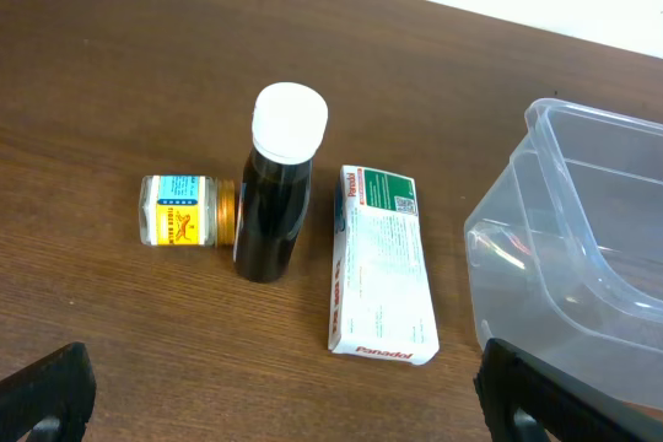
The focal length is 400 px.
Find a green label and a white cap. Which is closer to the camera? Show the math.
Green label: at (391, 195), depth ≈ 25.6 cm
White cap: at (290, 114), depth ≈ 16.0 cm
Depths: 16.0 < 25.6
Answer: white cap
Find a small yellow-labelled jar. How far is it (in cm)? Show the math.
Pixel: (186, 201)
Opposite edges: (186, 176), (186, 244)
Apparent size = 244 − 176 = 68 px
True size ≈ 3.8 cm
Depth = focal length × true size ÷ apparent size = 400 × 3.8 ÷ 68 = 22.4 cm
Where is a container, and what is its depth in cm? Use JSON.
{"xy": [573, 228], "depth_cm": 17.1}
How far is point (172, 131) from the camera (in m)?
0.299
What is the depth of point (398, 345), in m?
0.200
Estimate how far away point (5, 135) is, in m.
0.268
